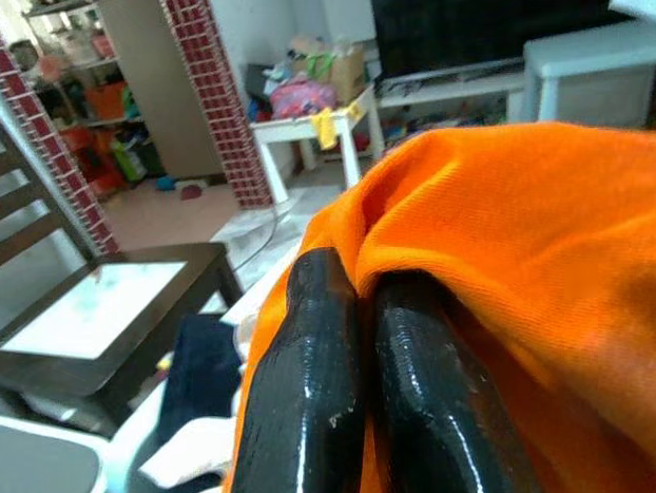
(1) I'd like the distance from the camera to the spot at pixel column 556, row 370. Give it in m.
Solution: 0.069 m.
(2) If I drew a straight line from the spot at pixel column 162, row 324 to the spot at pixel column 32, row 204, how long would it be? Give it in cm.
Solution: 52.9 cm.
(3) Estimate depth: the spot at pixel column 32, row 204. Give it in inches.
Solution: 41.8 in.
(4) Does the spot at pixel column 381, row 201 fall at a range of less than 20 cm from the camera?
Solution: Yes.
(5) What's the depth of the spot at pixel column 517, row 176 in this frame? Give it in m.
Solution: 0.078 m.
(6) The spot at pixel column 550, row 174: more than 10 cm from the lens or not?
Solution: No.
